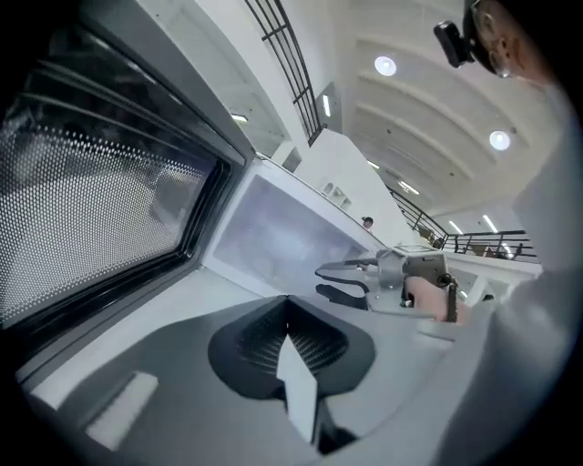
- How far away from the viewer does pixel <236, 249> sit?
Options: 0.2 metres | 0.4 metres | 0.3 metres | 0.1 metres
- 0.3 metres
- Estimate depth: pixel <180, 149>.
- 0.1 metres
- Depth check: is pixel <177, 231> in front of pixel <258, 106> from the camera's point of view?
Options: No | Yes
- Yes
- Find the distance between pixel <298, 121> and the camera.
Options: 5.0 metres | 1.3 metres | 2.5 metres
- 2.5 metres
